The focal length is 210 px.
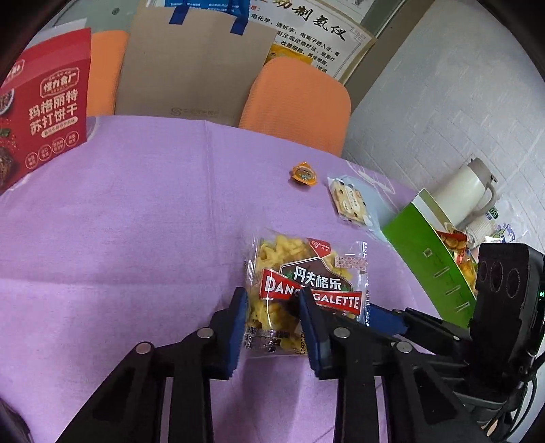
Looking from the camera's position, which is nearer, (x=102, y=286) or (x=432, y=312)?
(x=102, y=286)

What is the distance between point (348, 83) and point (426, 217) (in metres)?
0.80

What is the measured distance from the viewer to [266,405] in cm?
10.4

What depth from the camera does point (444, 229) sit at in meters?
0.36

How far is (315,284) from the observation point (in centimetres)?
13.2

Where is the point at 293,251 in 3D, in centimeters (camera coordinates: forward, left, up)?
(13.9, -1.3, -0.9)

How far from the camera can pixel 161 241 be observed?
14.1 centimetres

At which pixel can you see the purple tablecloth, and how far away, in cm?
(136, 222), 14.0 cm

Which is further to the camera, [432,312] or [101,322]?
[432,312]

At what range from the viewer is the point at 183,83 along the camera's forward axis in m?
0.43

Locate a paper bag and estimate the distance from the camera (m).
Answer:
(190,68), 0.406 m

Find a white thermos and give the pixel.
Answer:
(467, 190)

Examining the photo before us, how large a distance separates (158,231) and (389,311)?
0.632 feet

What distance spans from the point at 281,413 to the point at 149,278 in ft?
0.41

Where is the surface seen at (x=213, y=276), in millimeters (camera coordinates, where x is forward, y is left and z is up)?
(145, 42, -27)

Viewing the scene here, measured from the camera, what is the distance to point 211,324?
0.09 metres

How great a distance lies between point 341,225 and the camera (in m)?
0.25

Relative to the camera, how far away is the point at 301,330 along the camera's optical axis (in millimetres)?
116

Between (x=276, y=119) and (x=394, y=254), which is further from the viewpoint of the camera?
(x=276, y=119)

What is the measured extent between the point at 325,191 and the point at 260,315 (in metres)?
0.22

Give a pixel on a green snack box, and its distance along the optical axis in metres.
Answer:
(433, 252), 0.234 metres
